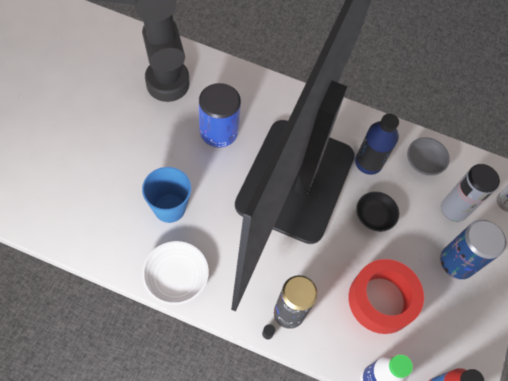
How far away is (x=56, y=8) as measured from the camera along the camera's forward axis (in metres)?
1.218

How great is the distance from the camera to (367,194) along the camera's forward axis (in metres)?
1.058

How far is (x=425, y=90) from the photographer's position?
7.150 ft

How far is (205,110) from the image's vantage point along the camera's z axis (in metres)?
1.005

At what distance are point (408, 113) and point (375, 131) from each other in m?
1.196

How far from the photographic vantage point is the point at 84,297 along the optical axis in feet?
5.774

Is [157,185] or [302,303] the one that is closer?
[302,303]

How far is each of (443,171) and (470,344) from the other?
1.038 ft

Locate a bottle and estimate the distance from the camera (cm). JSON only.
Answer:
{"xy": [388, 369], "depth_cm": 81.9}

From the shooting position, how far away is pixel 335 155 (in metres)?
1.098

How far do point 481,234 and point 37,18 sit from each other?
0.956 metres

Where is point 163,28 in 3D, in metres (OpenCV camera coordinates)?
(-0.151, -0.270, 0.972)

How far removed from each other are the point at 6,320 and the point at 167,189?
972 mm

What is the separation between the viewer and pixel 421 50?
2260mm

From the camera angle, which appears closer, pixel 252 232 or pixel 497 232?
pixel 252 232

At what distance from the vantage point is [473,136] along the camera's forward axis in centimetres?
210.5

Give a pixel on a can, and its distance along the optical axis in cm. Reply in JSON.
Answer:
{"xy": [470, 192], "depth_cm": 96.8}

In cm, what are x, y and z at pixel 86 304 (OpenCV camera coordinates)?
(-50.4, 34.3, 175.1)

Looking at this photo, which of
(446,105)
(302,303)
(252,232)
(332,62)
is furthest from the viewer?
(446,105)
